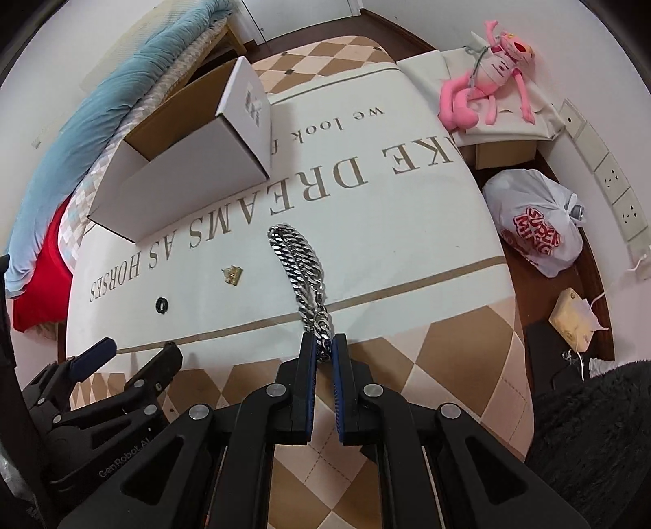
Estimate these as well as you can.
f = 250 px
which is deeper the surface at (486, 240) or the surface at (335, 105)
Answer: the surface at (335, 105)
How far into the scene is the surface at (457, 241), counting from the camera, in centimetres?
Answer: 13.0 cm
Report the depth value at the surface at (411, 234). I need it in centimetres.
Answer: 14.0 cm
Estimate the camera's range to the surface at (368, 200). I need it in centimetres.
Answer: 15.4 cm
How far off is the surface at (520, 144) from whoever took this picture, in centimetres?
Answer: 41.5 cm
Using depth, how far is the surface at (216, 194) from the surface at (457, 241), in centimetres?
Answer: 18.0 cm
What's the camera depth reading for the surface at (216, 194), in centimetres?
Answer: 18.4 cm
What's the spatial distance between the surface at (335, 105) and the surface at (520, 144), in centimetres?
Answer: 55.8 cm
